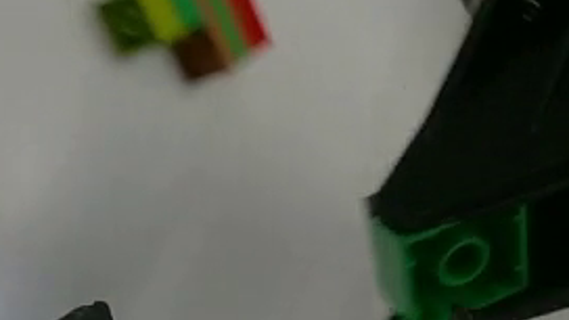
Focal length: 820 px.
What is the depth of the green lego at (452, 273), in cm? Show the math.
Real size: about 3.7 cm
Opposite edges: (379, 280), (527, 266)
Apparent size = sqrt((527 - 379)^2 + (280 - 266)^2) = 149 px
Distance from the camera = focal length * real size / apparent size = 820 * 3.7 / 149 = 20.4 cm
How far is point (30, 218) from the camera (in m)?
0.367
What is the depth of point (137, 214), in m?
0.420
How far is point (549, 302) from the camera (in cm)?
20.8
